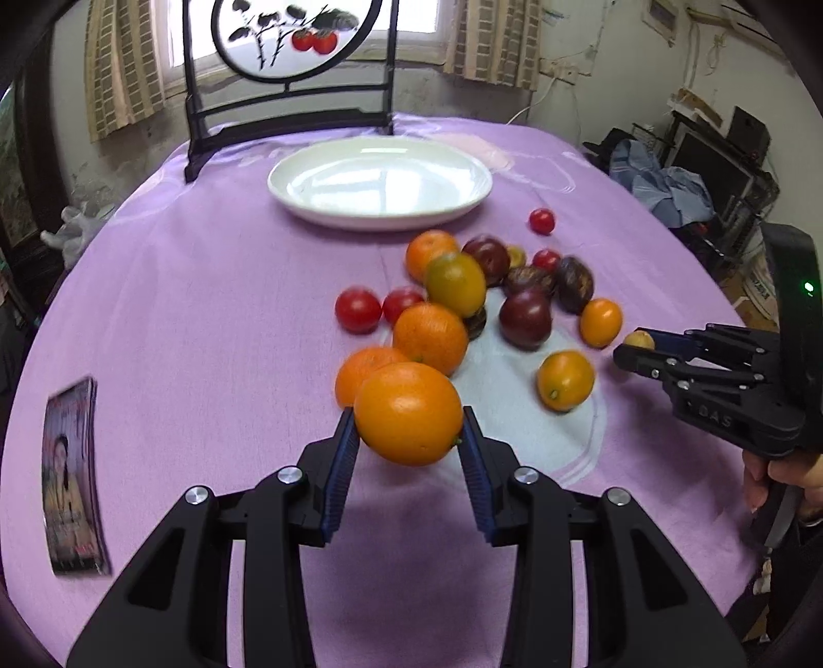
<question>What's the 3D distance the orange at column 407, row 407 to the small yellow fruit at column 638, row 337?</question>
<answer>18.2 centimeters</answer>
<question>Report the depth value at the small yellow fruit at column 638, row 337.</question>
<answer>17.7 centimeters</answer>
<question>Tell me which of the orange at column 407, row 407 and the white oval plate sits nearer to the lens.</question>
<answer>the orange</answer>
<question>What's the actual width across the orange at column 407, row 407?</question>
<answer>3.6 centimeters</answer>
